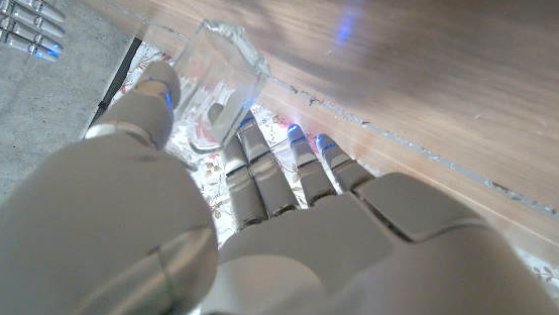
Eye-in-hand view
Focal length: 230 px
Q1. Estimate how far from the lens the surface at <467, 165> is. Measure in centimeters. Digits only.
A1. 17.3

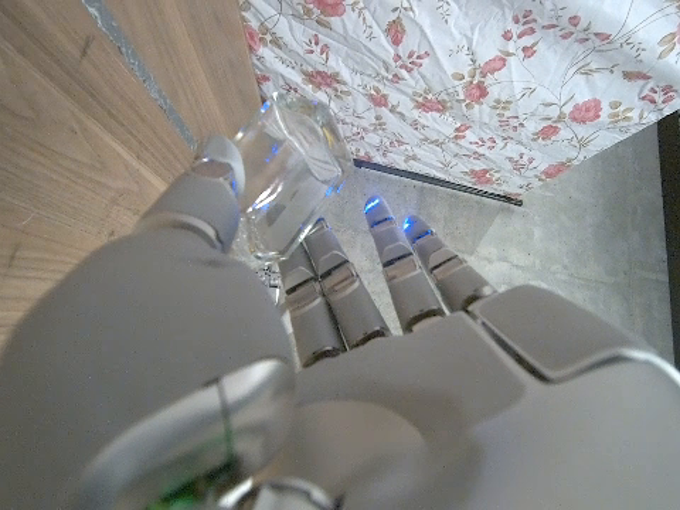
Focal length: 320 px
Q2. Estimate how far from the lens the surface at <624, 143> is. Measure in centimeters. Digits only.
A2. 117.6

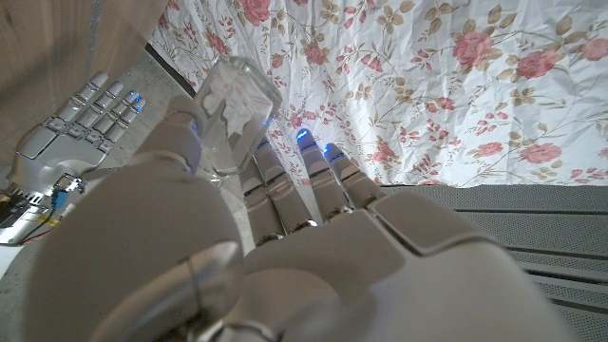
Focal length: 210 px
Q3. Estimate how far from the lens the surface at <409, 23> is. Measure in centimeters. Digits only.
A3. 40.0

